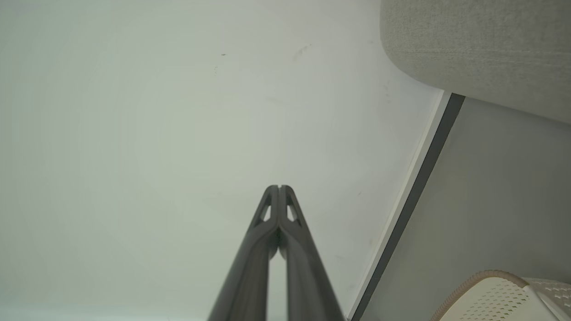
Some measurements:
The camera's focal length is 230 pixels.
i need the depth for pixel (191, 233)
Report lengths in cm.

Roughly 67.6 centimeters.

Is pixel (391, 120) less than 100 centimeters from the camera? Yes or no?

Yes.

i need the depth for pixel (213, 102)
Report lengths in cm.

Roughly 52.7 centimeters.

